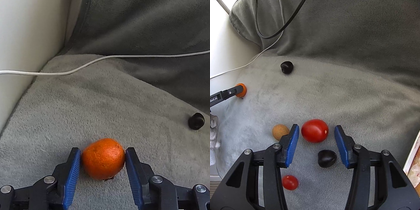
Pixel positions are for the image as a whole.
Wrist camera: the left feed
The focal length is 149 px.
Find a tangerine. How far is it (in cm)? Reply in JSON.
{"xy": [104, 161], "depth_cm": 10.8}
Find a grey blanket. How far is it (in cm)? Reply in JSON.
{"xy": [106, 102], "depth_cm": 16.3}
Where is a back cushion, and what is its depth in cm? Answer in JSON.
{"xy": [166, 13], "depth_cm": 13.5}
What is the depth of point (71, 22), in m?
0.18
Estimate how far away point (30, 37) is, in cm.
11.2
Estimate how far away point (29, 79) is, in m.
0.14
